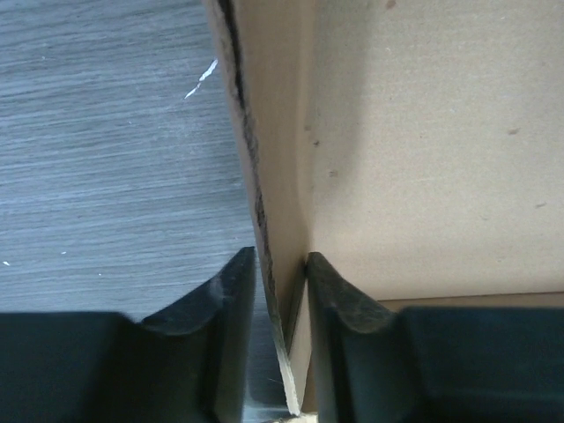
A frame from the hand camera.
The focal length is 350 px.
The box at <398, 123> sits 7.1 cm from the gripper's fingertips.
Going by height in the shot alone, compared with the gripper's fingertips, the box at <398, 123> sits higher.
